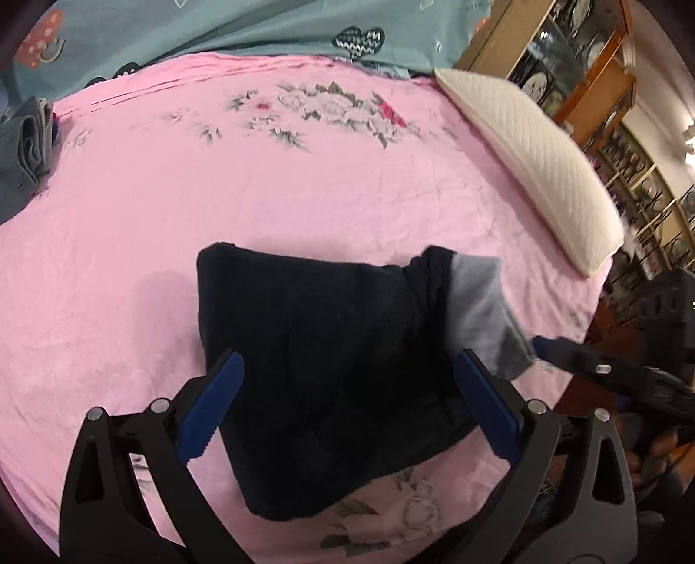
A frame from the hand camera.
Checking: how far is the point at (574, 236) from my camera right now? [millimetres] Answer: 410 millimetres or so.
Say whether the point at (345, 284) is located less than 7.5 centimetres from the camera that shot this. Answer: no
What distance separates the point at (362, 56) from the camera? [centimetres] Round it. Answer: 48 centimetres.
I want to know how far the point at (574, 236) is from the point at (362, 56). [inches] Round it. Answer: Around 25 inches.
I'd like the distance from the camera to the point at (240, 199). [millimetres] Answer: It's 258 millimetres away.
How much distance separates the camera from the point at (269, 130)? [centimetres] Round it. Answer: 32 centimetres, roughly.
